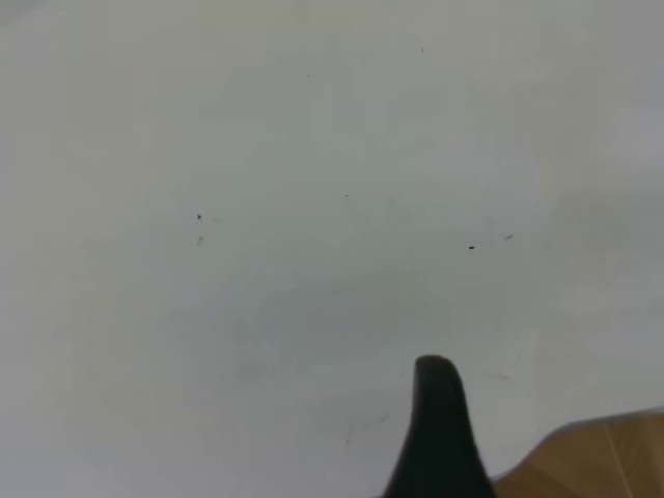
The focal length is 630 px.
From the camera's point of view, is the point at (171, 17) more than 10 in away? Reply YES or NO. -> YES.
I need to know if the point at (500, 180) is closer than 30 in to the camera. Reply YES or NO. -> YES.
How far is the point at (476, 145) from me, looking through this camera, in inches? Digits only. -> 19.7
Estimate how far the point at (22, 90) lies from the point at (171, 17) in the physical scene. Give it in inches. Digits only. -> 5.8
